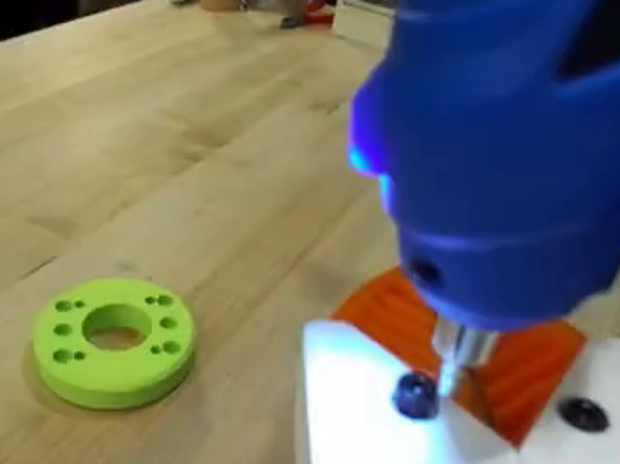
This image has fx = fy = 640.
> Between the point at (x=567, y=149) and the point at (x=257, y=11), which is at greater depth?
point at (x=257, y=11)
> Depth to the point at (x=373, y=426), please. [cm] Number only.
9
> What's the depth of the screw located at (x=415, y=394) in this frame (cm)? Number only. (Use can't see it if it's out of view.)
10
